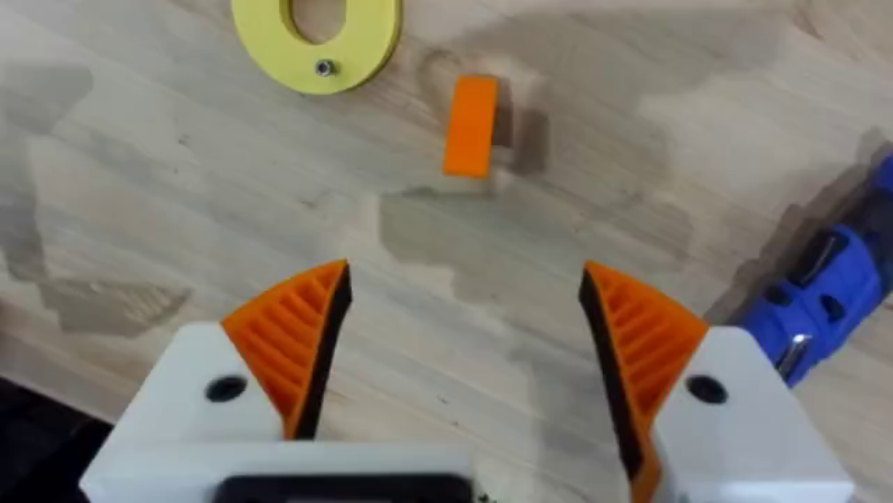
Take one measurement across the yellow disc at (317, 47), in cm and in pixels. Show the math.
Physical size: about 8.1 cm
Edges: (246, 47), (392, 47)
Size in pixels = 392 - 246 = 146 px
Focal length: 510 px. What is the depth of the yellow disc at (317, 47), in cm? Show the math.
Depth = focal length * physical size / size in pixels = 510 * 8.1 / 146 = 28.3 cm
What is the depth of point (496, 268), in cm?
33.2
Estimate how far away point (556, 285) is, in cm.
33.4
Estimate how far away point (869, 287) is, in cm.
27.9
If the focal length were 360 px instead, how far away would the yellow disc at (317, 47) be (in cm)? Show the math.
Depth = focal length * physical size / size in pixels = 360 * 8.1 / 146 = 20.0 cm
